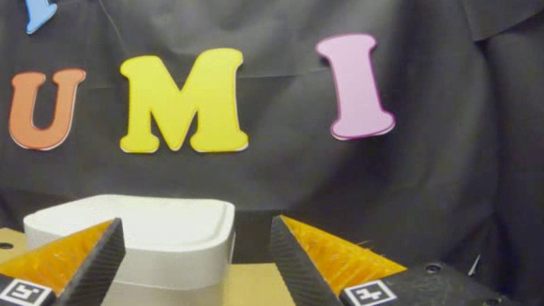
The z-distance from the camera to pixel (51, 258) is 9.4 centimetres.
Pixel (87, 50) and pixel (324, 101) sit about 72.1 centimetres from each other.
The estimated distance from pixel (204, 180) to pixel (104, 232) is 60.9 centimetres.
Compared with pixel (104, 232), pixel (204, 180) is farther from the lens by 60.3 centimetres.
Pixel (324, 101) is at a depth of 71.6 centimetres.
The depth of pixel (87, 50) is 73.6 centimetres.
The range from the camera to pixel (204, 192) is 73.2 centimetres.
